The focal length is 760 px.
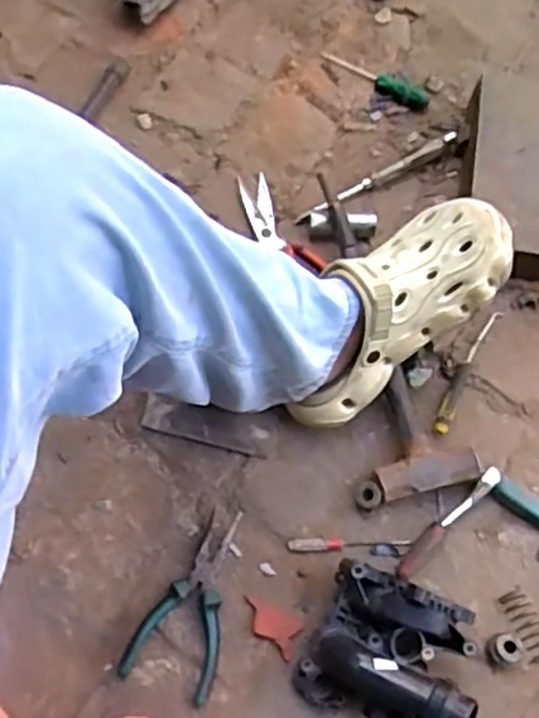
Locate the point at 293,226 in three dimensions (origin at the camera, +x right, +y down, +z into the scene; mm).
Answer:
(26, -146, 861)

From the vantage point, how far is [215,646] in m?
0.70

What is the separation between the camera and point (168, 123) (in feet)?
2.98

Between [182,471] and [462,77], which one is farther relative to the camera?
[462,77]

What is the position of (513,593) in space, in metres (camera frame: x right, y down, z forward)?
(0.236, 0.228, 0.731)

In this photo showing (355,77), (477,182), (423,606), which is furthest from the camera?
(355,77)

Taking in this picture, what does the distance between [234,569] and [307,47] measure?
2.010 feet

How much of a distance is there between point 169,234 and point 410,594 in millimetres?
386

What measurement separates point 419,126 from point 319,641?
0.59 meters

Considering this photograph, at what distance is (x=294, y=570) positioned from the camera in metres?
0.74

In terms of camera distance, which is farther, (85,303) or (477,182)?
(477,182)

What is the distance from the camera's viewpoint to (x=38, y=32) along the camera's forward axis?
95.9 centimetres

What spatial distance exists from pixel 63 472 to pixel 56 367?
0.39 meters

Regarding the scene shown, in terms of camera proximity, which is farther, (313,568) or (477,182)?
(477,182)

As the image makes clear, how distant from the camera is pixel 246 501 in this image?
0.76 m

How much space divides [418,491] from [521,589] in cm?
13.6

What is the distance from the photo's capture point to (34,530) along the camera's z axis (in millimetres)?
739

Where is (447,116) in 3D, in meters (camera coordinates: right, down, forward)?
(0.204, -0.277, 0.911)

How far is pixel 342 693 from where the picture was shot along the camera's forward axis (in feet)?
2.22

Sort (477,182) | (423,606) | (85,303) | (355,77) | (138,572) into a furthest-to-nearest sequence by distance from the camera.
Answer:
(355,77), (477,182), (138,572), (423,606), (85,303)

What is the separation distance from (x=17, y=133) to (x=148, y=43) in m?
0.63

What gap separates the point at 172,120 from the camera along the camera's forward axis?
91.1 cm

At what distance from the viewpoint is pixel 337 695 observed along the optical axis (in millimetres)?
681
